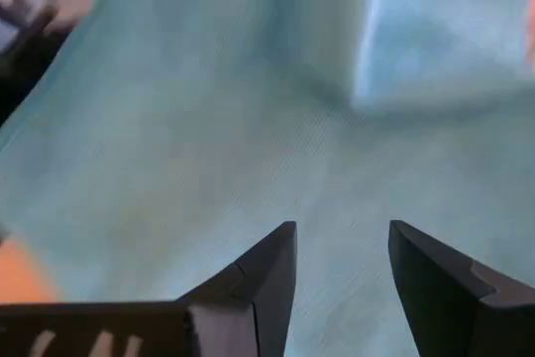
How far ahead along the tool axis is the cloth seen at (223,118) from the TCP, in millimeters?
83
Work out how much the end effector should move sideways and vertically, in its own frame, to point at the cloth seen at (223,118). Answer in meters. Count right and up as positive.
(-0.061, 0.025)
